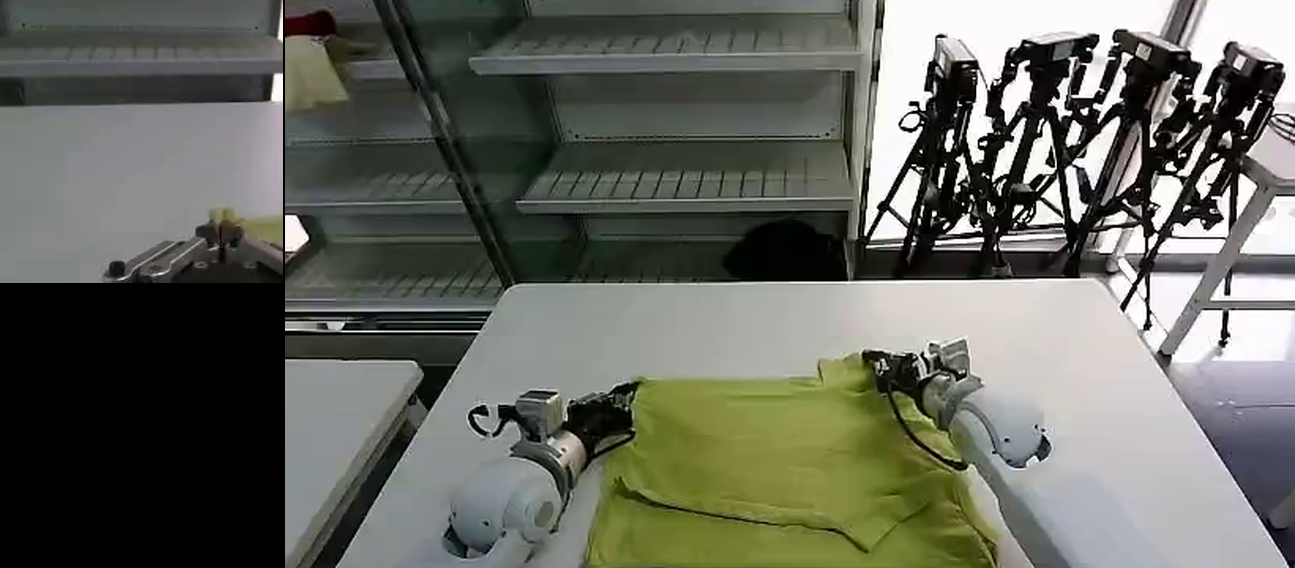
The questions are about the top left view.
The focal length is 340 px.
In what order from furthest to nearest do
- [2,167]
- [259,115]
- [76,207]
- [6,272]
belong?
[259,115] > [2,167] > [76,207] > [6,272]

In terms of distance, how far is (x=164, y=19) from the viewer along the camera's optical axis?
1.156 m

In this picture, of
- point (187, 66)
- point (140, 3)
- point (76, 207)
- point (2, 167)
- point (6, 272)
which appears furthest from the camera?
point (140, 3)

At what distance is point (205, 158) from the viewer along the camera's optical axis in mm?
343

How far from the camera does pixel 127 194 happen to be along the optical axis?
0.299 m

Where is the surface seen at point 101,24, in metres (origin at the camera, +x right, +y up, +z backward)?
(-0.126, 0.388, -1.170)

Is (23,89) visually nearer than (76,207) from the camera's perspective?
No

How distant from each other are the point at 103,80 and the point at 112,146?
869 mm

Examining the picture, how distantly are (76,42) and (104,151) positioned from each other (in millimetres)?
736

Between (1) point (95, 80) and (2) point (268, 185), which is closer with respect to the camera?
(2) point (268, 185)

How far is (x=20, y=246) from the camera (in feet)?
0.835

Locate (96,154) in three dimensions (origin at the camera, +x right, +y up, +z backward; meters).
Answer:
(-0.044, -0.013, -0.361)

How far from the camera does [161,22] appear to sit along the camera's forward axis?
1162 millimetres

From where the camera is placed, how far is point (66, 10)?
45.35 inches

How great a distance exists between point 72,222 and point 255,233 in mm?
140

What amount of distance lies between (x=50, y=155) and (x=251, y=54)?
71.8 centimetres

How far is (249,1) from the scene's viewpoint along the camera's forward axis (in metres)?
1.125

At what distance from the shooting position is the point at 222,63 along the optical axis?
873 millimetres

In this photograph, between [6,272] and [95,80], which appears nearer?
[6,272]

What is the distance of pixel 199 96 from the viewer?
1240mm

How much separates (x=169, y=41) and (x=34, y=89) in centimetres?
50.0

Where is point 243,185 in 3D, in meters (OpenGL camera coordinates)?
(0.092, -0.040, -0.299)

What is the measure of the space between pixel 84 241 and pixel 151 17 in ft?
3.367
